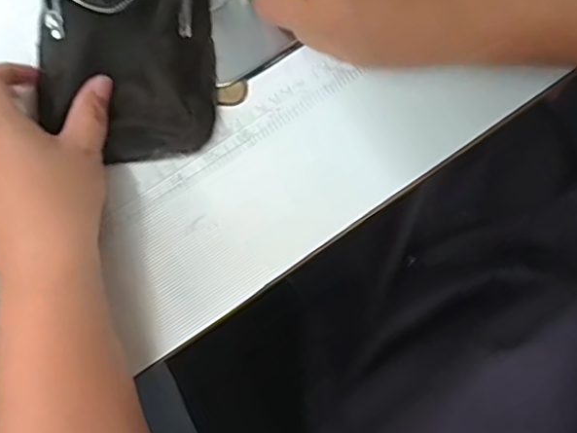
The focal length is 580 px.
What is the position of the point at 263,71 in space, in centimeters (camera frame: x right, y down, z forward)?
(-1.6, -9.9, 38.3)

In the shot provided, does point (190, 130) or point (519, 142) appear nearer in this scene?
point (190, 130)

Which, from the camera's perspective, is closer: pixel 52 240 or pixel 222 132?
pixel 52 240

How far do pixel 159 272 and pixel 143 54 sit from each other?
13.7cm

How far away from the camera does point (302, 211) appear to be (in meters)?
0.367

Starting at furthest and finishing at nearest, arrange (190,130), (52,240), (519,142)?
(519,142) → (190,130) → (52,240)

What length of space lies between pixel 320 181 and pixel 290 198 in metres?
0.022

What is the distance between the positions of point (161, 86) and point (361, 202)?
14.5 cm

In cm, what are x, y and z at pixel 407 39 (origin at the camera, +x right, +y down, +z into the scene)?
(6.8, -10.2, 31.7)

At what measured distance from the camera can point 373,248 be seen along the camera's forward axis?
0.504 m

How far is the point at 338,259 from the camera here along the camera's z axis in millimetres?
514

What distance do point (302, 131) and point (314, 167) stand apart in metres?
0.024

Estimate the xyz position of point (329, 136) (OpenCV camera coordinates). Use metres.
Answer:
(0.026, -0.051, 0.357)

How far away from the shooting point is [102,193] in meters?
0.355

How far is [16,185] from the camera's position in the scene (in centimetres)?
33.3

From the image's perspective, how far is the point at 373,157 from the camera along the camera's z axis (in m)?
0.355

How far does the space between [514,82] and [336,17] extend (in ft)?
0.380

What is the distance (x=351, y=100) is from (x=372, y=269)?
191 mm

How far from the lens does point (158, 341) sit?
36.6 cm

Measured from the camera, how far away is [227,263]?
37.4cm

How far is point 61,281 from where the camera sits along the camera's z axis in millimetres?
327

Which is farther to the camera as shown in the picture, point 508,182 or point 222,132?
point 508,182

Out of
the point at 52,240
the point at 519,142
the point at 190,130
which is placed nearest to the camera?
the point at 52,240
